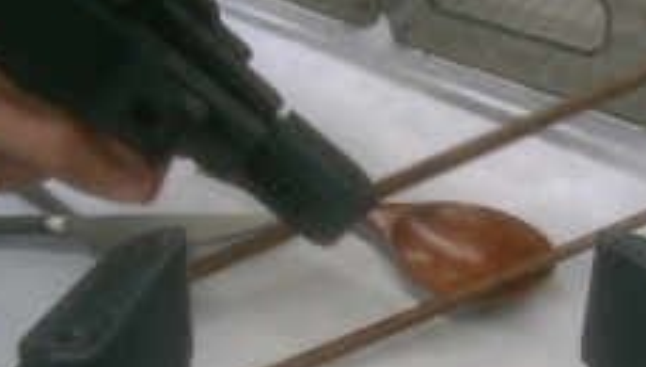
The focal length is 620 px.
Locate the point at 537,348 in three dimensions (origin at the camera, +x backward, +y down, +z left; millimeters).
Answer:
(-209, 58, -75)

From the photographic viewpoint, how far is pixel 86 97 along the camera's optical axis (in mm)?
160

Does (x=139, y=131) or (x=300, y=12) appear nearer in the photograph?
(x=139, y=131)

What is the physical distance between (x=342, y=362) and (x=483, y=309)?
5.6 centimetres

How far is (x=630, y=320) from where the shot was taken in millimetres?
83

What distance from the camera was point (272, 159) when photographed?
187 mm

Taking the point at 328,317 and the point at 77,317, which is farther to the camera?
the point at 328,317

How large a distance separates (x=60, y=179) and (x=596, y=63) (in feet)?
0.656

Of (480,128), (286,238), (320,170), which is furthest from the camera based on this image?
(480,128)

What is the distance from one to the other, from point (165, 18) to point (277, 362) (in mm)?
130

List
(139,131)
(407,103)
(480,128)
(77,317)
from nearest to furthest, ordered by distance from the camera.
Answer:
(77,317), (139,131), (480,128), (407,103)

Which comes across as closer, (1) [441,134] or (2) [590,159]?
(2) [590,159]

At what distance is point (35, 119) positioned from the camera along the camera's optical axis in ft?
0.567

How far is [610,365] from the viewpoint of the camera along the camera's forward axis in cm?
8.7

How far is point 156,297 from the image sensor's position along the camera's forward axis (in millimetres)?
80

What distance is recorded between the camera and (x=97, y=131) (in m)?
0.166

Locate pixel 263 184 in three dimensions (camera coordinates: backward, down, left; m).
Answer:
(-0.191, 0.001, 0.018)

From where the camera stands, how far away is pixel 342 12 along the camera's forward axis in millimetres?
342

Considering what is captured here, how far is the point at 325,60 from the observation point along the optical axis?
0.334 meters

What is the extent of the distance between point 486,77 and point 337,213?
136 mm

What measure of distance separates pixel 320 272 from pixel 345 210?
6.5 cm

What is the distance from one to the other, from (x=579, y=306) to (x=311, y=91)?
0.172 metres

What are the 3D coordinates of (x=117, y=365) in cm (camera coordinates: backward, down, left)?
(-6.8, 2.0, 2.3)
